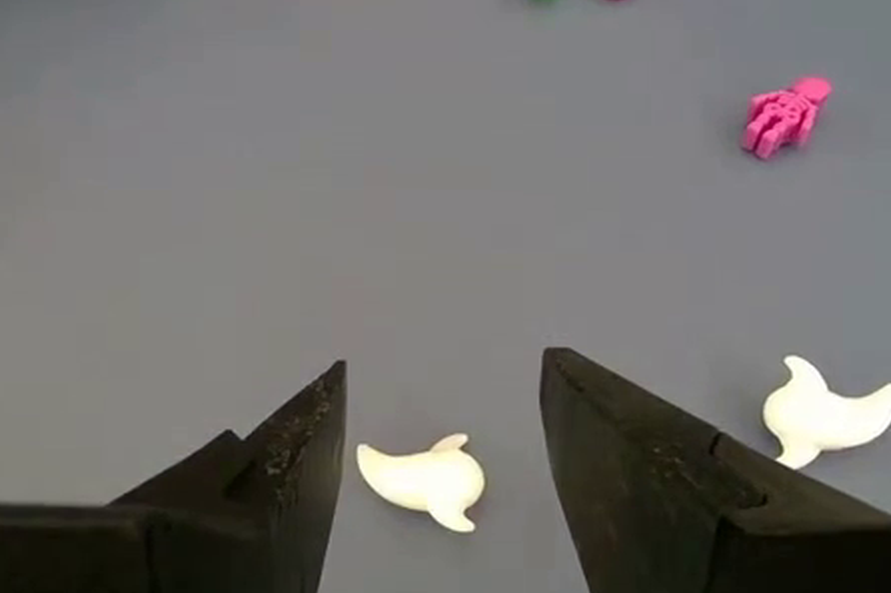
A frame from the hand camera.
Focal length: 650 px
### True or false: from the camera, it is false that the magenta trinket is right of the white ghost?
false

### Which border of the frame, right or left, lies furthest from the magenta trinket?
left

